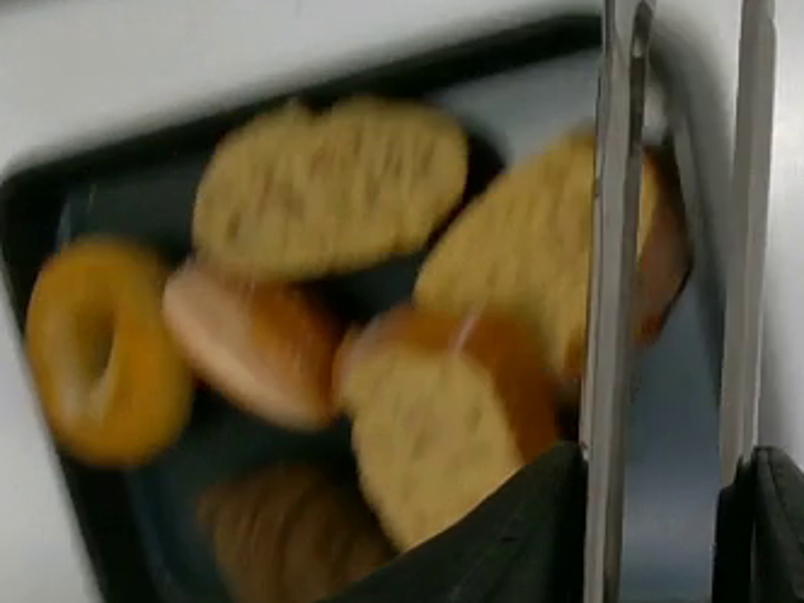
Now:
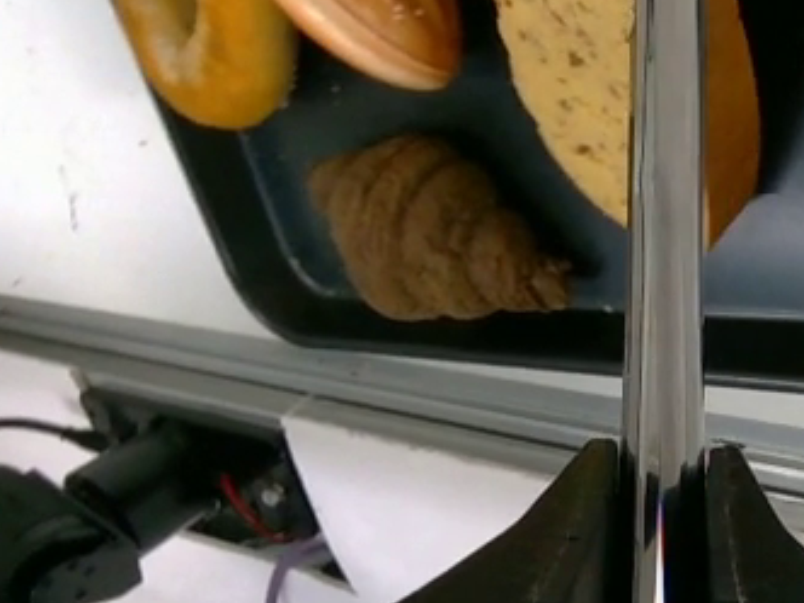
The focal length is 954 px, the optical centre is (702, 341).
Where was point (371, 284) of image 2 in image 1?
[255, 591]
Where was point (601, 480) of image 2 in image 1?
on the gripper
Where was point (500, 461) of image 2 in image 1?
out of view
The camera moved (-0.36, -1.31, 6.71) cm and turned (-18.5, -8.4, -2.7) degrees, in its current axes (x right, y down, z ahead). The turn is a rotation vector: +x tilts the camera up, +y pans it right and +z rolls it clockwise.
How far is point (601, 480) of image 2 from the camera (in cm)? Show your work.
Same point in image 1: it moves with the camera, so can't triangulate
Depth ~ 12.2 cm
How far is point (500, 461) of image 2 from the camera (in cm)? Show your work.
Same point in image 1: out of view, so can't triangulate
Depth ~ 44.0 cm
